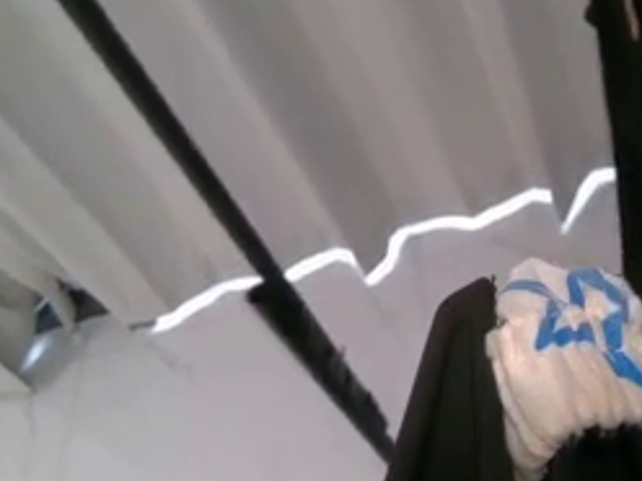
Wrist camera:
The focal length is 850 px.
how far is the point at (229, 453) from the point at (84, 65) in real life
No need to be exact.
About 0.7 m, straight-line.
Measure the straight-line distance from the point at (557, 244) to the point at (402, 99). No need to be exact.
Close to 0.4 m.
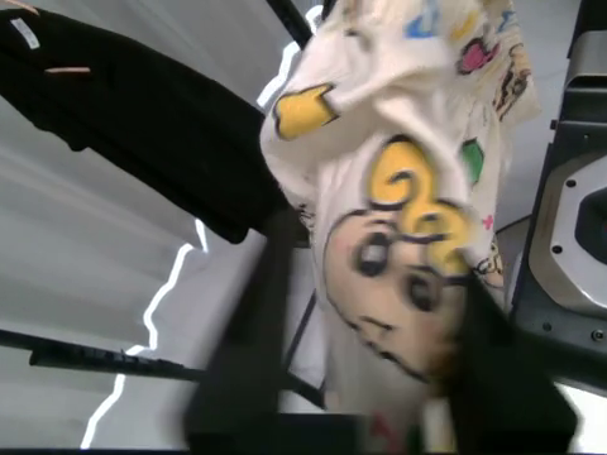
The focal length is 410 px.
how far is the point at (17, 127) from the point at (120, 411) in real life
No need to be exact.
About 1.0 m, straight-line.
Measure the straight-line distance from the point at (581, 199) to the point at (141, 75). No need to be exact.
Close to 0.5 m.
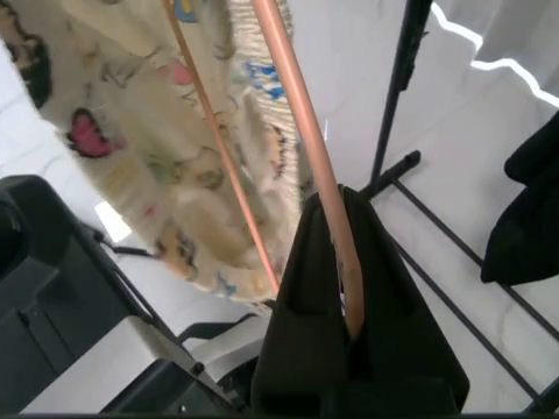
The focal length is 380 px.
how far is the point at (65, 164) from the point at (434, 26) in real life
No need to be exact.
About 1.5 m, straight-line.
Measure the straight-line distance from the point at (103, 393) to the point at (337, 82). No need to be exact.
Close to 1.3 m.
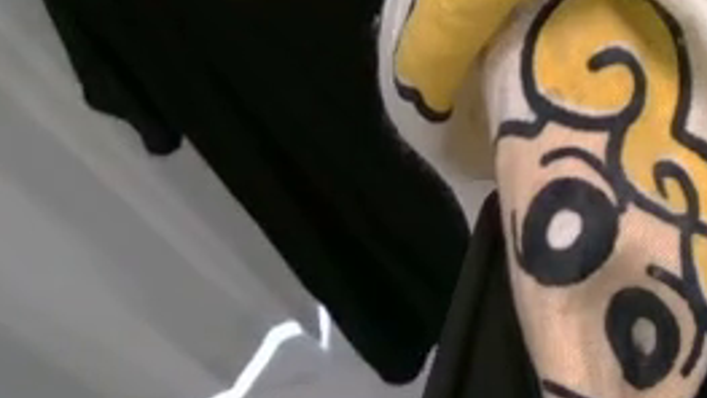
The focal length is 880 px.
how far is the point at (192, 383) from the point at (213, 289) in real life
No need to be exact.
About 0.2 m, straight-line.
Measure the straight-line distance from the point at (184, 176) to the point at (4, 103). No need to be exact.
Close to 0.3 m.
